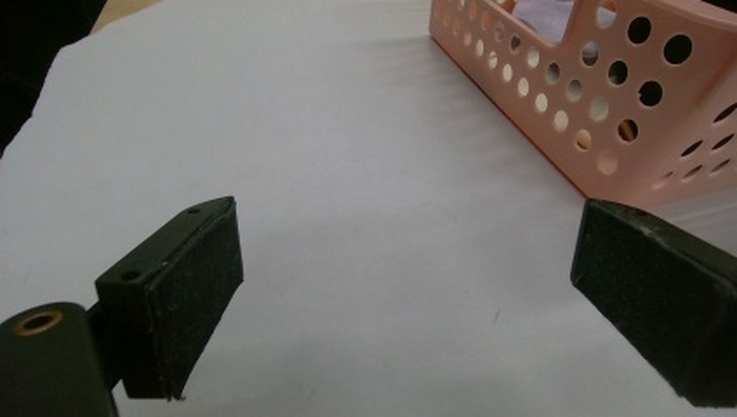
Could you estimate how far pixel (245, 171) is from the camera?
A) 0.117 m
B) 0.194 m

B)

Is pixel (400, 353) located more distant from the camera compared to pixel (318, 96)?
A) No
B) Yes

A)

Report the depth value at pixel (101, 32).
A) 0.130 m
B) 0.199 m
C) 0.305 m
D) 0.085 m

C)

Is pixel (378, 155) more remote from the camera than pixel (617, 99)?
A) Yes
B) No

A)

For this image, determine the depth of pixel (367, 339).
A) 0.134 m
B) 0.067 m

A)

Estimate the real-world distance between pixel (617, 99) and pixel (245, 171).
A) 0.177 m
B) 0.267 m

A)

